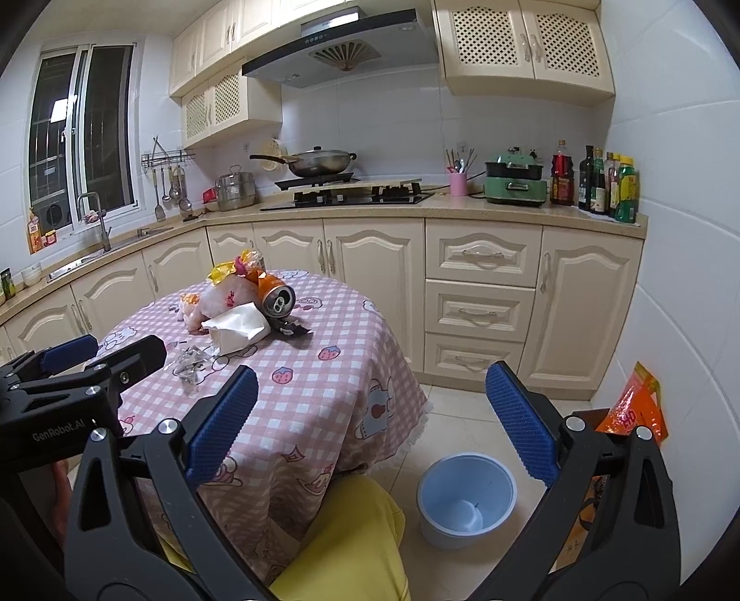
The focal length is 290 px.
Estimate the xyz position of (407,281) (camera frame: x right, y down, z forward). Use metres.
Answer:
(0.133, -0.010, 1.059)

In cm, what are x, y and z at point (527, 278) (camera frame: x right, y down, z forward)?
(53.2, -2.0, 87.3)

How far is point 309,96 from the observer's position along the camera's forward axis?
4.785 feet

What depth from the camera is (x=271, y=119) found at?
1.500 meters

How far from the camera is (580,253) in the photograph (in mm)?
762

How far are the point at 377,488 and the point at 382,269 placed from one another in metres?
0.811

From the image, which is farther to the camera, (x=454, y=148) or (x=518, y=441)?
(x=454, y=148)

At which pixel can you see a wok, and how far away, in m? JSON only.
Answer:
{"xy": [319, 162], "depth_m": 1.277}

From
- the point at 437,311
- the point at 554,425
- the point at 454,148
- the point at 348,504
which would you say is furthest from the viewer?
the point at 454,148

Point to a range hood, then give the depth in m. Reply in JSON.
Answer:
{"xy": [342, 46], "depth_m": 0.957}

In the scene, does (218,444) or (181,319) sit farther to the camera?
(181,319)

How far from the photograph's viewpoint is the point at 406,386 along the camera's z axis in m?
0.487

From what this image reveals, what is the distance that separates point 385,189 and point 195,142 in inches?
57.43

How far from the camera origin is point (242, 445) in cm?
21.4

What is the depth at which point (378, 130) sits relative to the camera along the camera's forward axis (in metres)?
1.398

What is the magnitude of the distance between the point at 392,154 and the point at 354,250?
68.0 centimetres

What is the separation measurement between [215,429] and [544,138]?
1553 mm

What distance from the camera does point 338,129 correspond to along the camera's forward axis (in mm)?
1477

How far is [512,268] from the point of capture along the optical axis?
88.5cm
